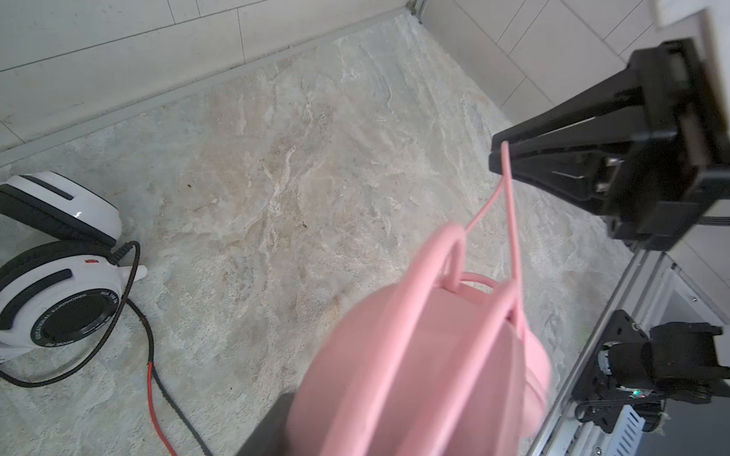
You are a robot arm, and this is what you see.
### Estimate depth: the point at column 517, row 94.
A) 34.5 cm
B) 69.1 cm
B

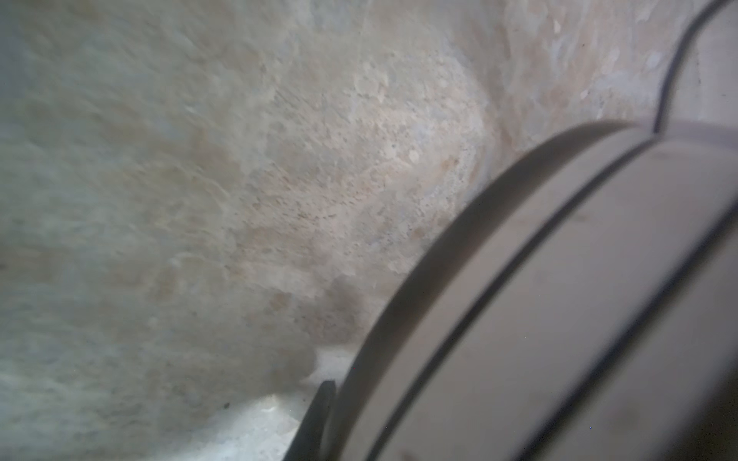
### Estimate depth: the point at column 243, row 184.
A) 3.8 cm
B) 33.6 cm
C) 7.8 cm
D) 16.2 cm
C

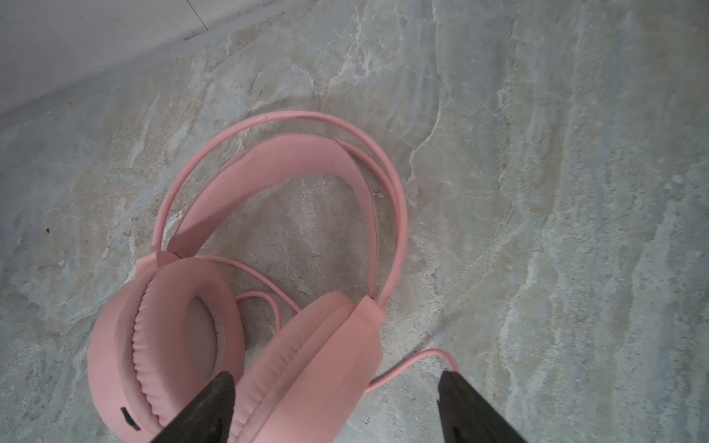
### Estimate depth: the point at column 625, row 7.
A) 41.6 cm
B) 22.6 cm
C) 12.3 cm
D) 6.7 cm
B

